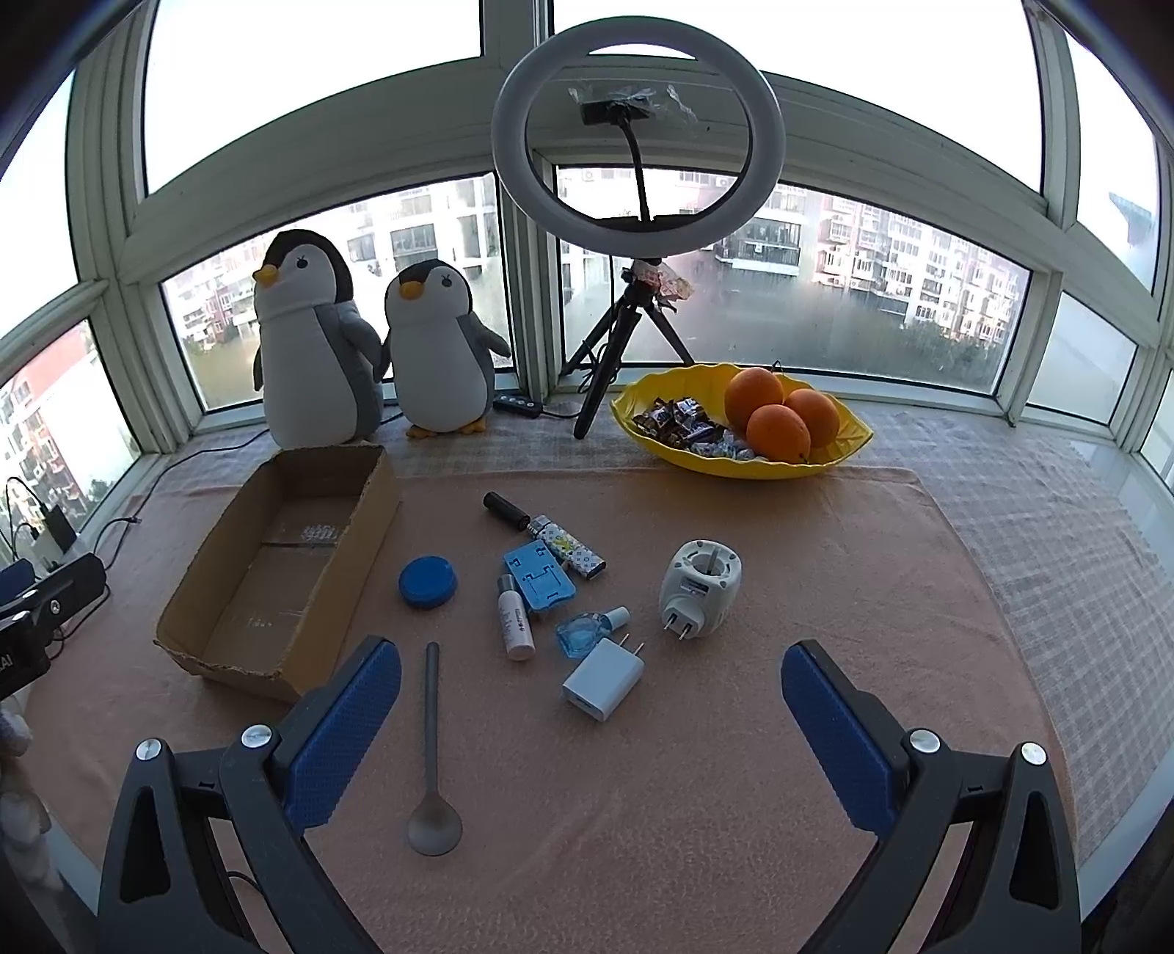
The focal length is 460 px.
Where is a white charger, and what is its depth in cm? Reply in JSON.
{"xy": [703, 577], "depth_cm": 30.9}
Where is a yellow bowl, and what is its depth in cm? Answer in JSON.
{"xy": [703, 382], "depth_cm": 55.7}
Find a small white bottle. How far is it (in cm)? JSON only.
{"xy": [515, 627], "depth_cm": 31.8}
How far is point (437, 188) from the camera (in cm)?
44.0
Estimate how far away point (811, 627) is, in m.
0.33
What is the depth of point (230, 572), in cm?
35.0
